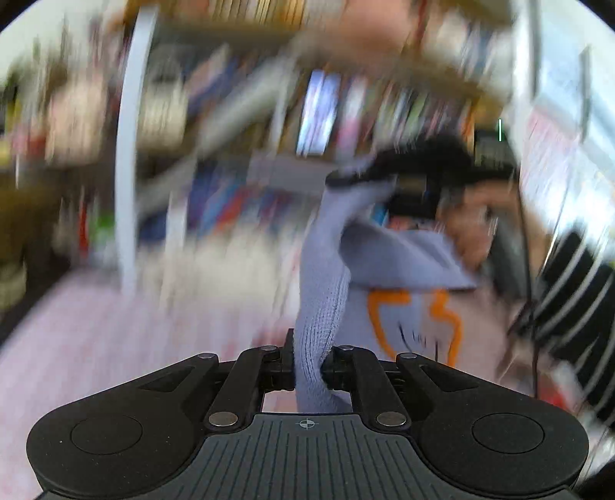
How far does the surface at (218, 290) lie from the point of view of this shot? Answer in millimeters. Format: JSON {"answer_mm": 559}
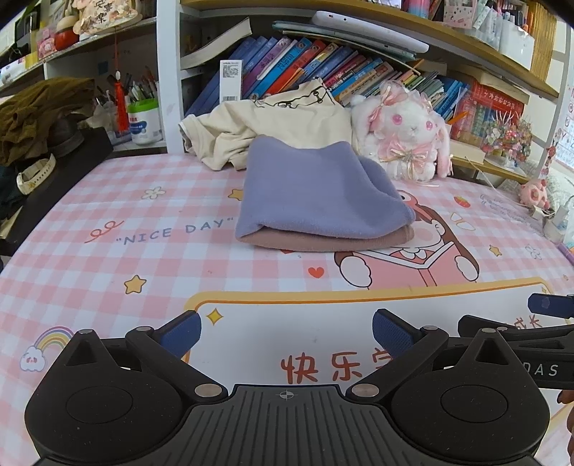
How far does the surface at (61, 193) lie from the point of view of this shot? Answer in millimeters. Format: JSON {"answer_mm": 358}
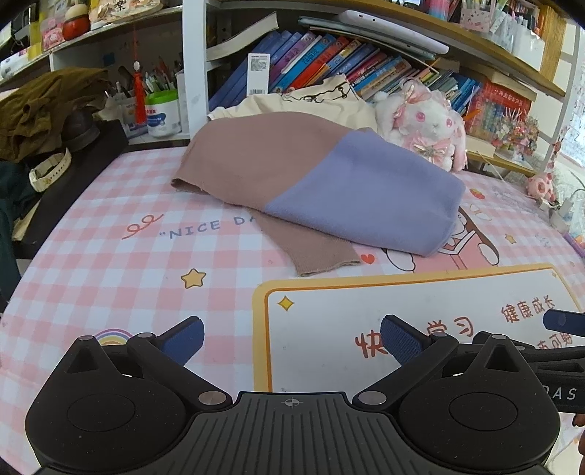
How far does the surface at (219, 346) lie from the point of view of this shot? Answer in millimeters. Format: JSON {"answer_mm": 213}
